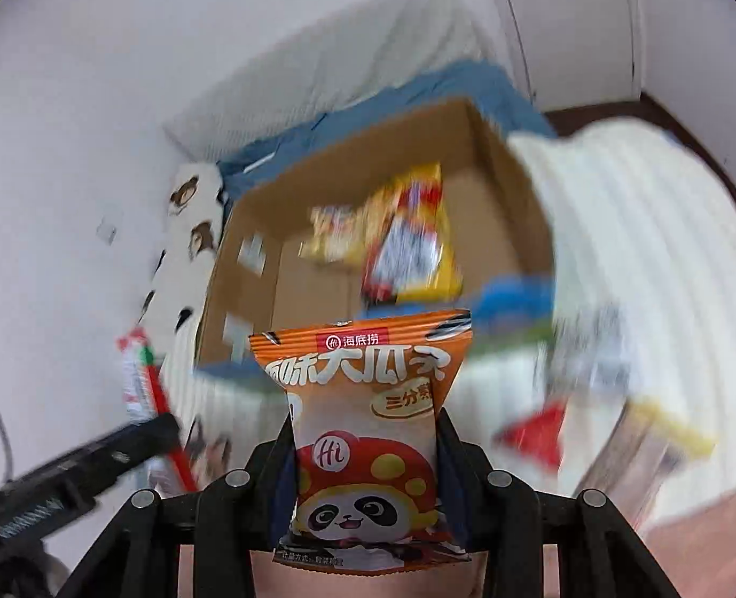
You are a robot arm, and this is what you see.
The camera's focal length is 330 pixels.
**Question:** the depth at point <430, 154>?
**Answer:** approx. 37 cm

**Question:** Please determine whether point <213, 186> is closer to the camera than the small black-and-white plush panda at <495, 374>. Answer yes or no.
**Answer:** I can't find the small black-and-white plush panda in this picture.

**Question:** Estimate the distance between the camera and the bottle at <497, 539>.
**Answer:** I can't tell, because I don't see any bottle.

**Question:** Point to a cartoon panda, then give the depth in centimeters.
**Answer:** <363, 437>, 9 cm

